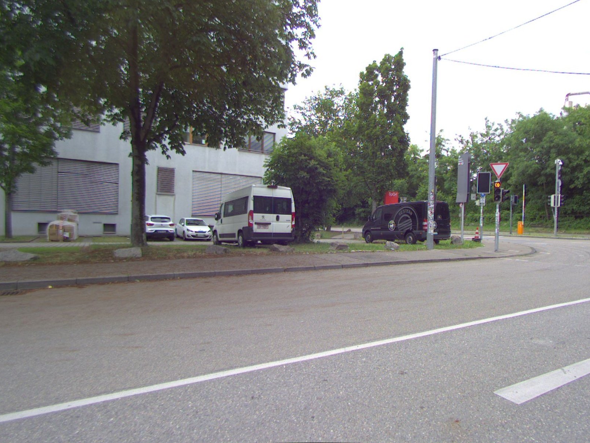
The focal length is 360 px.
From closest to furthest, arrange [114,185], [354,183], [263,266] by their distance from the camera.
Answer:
[263,266] < [114,185] < [354,183]

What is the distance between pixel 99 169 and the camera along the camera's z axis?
2606 cm

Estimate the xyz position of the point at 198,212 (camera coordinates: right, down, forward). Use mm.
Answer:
(-7543, -714, 29375)

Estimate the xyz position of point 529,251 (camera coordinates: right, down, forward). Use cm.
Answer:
(1094, 134, 1624)

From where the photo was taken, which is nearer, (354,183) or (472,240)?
(472,240)

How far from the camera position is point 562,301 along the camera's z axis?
642 centimetres

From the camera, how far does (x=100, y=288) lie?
7516mm

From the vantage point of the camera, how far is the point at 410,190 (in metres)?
63.4

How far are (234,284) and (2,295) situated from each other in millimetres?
4099

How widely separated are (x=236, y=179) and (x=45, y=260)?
21025 millimetres

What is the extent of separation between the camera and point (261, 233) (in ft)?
46.9

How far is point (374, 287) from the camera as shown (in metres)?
7.93

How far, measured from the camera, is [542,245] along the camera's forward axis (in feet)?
63.2

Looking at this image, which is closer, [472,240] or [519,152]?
[472,240]

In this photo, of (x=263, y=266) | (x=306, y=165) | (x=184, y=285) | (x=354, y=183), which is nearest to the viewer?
(x=184, y=285)

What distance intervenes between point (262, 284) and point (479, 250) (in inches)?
466

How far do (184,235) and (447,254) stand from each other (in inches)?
673

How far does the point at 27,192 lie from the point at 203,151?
11520mm

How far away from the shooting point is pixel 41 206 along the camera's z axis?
24.7 metres

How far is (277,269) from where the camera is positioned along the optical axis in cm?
1028

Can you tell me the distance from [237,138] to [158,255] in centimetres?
541

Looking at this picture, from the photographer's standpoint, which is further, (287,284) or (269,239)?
(269,239)

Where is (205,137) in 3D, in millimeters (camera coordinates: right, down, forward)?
(-3642, -3324, 15282)
